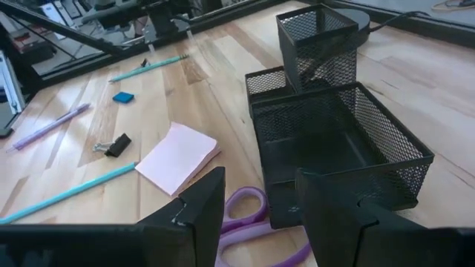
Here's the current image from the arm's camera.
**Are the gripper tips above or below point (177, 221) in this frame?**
Above

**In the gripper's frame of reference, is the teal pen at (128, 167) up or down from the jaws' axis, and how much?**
8.3 cm down

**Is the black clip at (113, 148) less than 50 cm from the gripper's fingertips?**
Yes

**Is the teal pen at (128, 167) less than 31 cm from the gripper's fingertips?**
Yes

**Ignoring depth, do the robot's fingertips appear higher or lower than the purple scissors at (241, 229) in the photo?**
Higher

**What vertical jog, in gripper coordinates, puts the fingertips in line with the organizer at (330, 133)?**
2.9 cm down

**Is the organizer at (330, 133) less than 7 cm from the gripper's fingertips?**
No

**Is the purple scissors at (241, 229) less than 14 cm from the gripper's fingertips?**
Yes

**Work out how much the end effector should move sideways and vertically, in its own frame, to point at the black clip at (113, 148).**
17.7 cm left and 7.2 cm down

